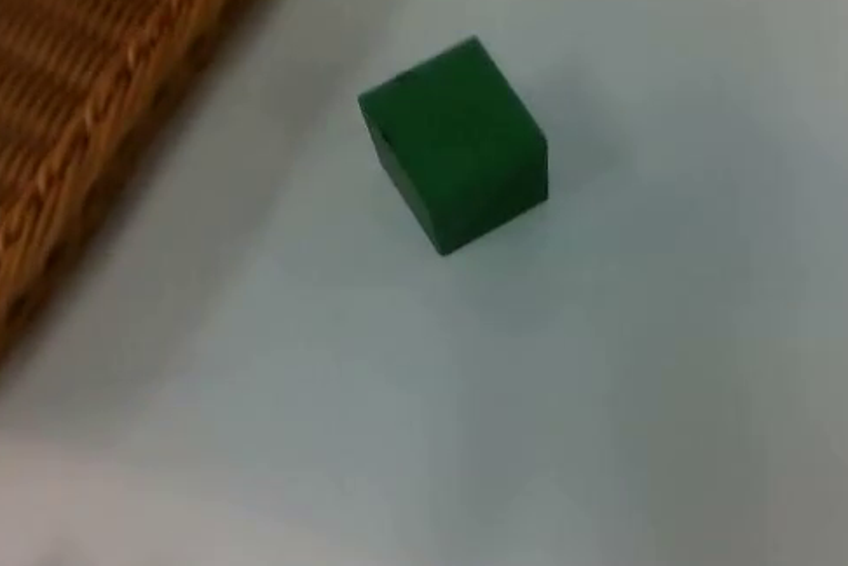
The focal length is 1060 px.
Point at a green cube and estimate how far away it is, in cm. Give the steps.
Pixel: (454, 144)
Edge pixels: (415, 67), (504, 222)
Span in pixels = sqrt((504 - 415)^2 + (222 - 67)^2) = 179 px
Actual span ≈ 6.4 cm
Depth = focal length * actual span / span in pixels = 1060 * 6.4 / 179 = 37.9 cm
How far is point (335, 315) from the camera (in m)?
0.399
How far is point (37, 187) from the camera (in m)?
0.345
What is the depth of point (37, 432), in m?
0.388
